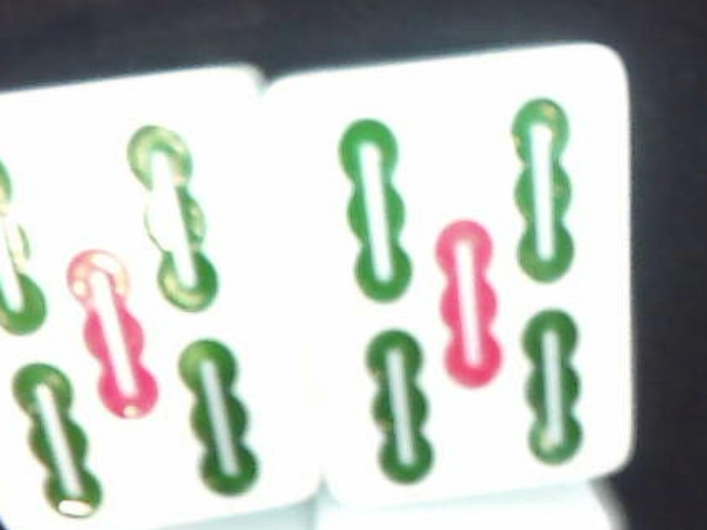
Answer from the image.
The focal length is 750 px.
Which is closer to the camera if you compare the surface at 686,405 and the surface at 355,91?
surface at 355,91
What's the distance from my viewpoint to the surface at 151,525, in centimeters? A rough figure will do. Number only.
8
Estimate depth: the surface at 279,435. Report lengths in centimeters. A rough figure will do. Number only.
8
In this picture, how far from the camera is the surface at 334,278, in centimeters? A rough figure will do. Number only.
7
